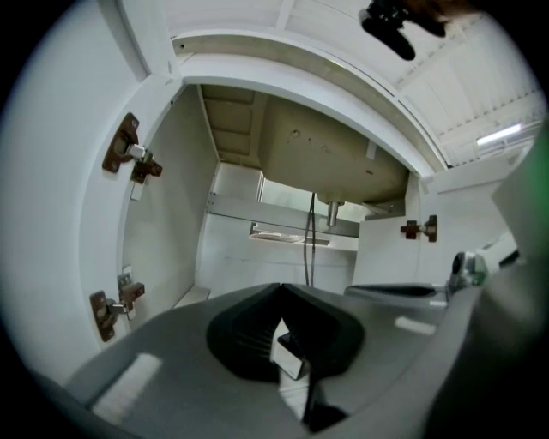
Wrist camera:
Input: Quick one: the point at (286, 202) or the point at (282, 168), which is farther out from the camera?
Output: the point at (286, 202)
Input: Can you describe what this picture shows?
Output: A wide-angle view from a gripper looking up into an open white cabinet, with the underside of a beige basin, brown hinges on the doors and a white ceiling beyond.
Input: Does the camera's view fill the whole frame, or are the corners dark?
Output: The corners are dark
Input: Do you think the thin hose at (308, 249) or the sink basin at (326, 154) is closer to the camera?
Output: the sink basin
Input: ok so the point at (231, 224) and the point at (367, 273), which one is further away from the camera in this shot
Output: the point at (231, 224)
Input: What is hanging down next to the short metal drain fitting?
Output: Thin dark hoses
